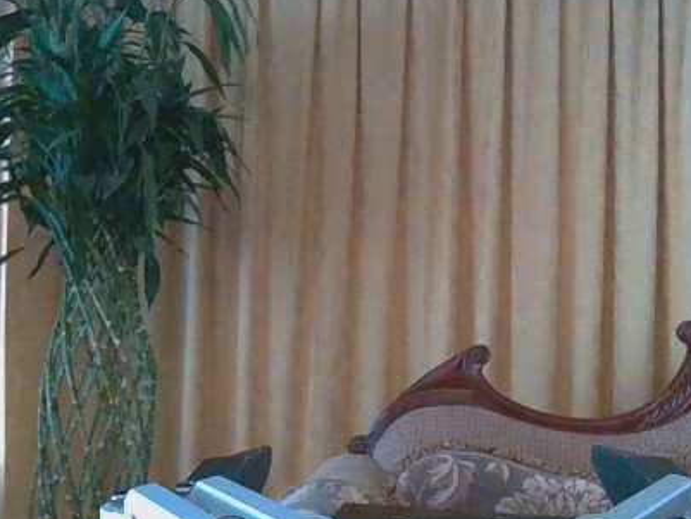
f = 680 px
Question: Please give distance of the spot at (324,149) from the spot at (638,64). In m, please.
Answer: I'd say 1.101 meters.

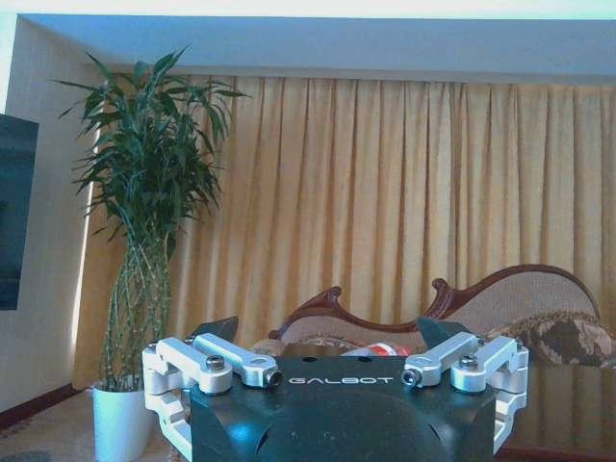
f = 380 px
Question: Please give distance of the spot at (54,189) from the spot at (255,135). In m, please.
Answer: I'd say 1.345 meters.

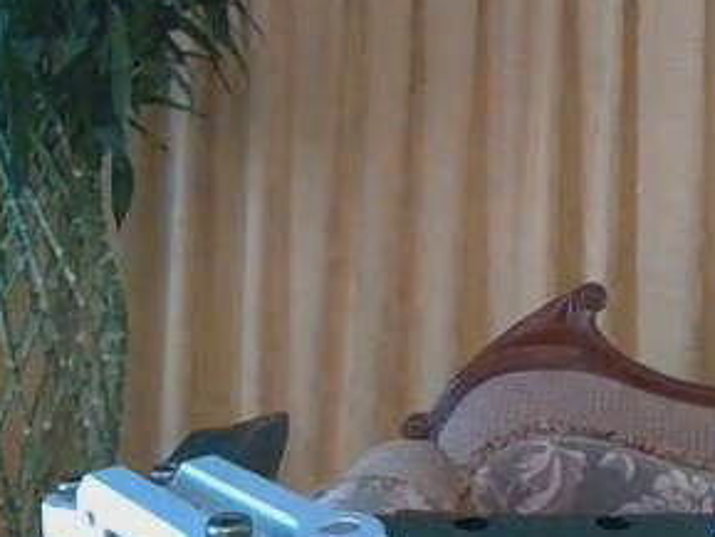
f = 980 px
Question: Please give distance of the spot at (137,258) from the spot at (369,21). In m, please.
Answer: I'd say 0.833 meters.

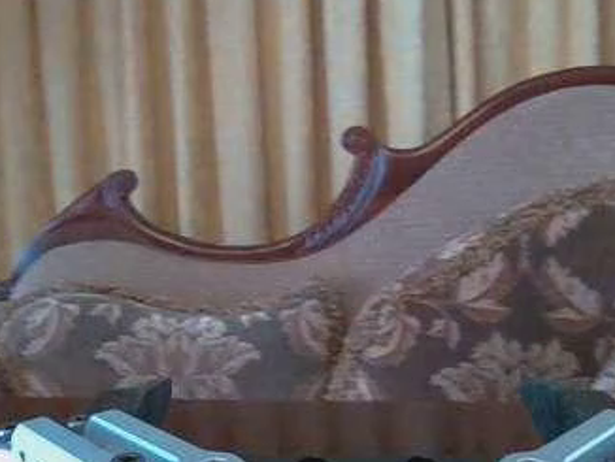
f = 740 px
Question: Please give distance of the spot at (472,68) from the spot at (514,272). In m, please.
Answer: I'd say 0.919 meters.

